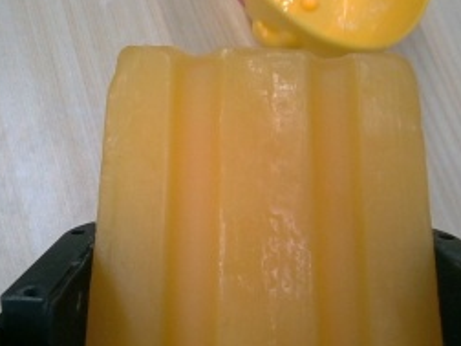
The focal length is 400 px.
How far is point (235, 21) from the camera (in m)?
0.20
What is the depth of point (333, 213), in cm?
8.0
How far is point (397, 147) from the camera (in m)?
0.08
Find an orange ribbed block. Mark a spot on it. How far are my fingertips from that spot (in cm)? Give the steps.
Where the fingertips would meet: at (246, 244), depth ≈ 11.2 cm
Orange ribbed block: at (262, 332), depth ≈ 7.4 cm
Forward = object depth - fingertip depth = 7.4 - 11.2 = -3.8 cm
Right of the fingertips ≈ 0.0 cm
Down from the fingertips ≈ 1.4 cm
Distance = sqrt(forward^2 + right^2 + down^2) = sqrt((-3.8)^2 + 0.0^2 + 1.4^2) = 4.0 cm
